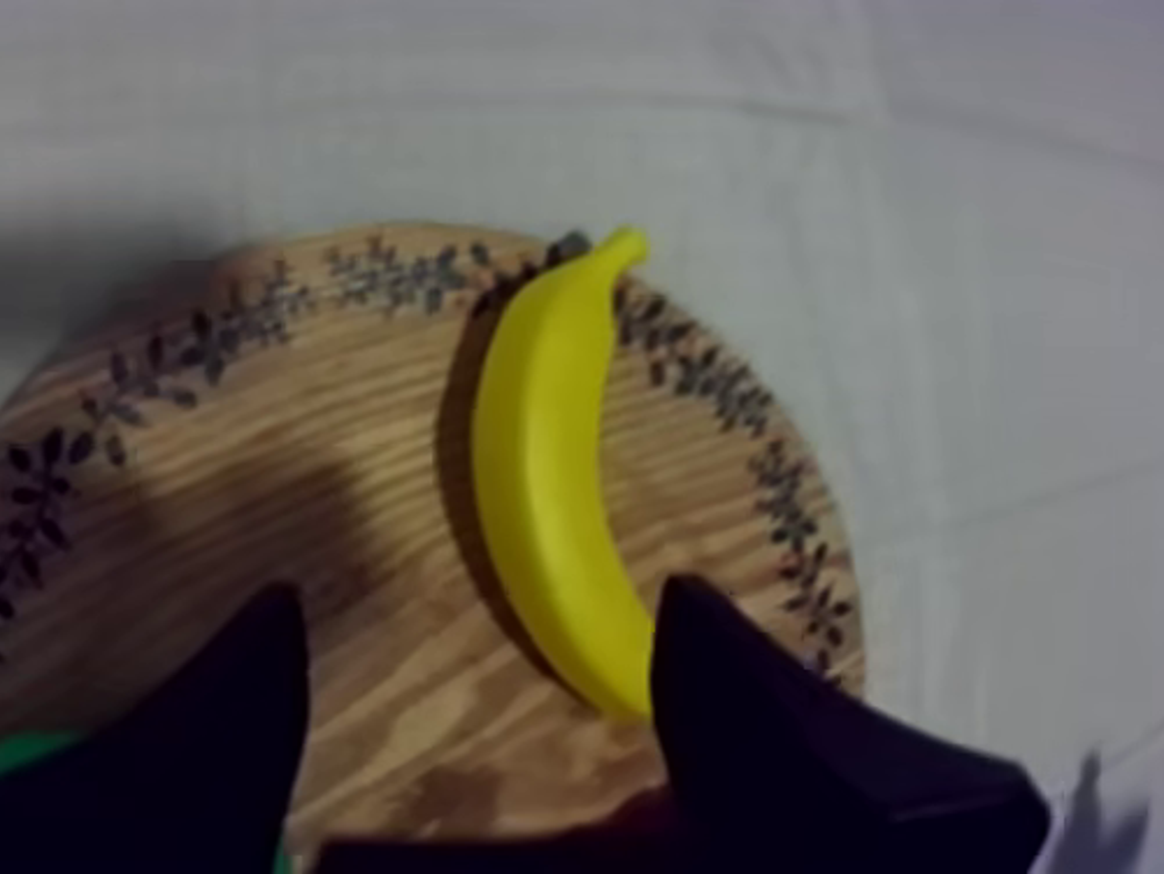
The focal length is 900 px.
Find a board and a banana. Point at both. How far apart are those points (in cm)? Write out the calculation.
Board: at (226, 491), depth ≈ 24.9 cm
Banana: at (556, 500), depth ≈ 24.8 cm
Difference across the image ≈ 9.3 cm
Depth difference = 24.9 − 24.8 = 0.1 cm
Distance = √(difference across the image² + depth difference²) = √(9.3² + 0.1²) = 9.3 cm
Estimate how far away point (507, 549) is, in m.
0.254
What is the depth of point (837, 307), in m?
0.338
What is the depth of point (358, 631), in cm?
26.5
